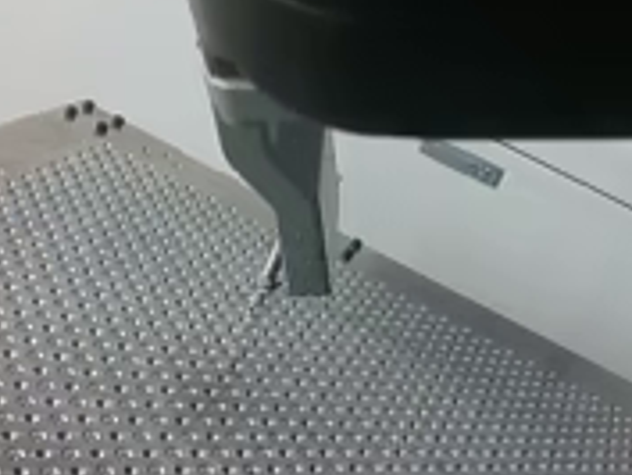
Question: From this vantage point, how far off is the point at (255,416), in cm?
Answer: about 66.9 centimetres

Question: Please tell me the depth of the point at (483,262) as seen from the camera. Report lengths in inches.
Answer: about 55.6 inches

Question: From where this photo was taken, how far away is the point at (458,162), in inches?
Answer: about 54.5 inches

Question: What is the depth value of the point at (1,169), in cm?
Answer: about 83.1 centimetres

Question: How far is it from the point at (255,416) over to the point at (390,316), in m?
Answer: about 0.219 metres

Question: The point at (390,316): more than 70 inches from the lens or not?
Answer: no

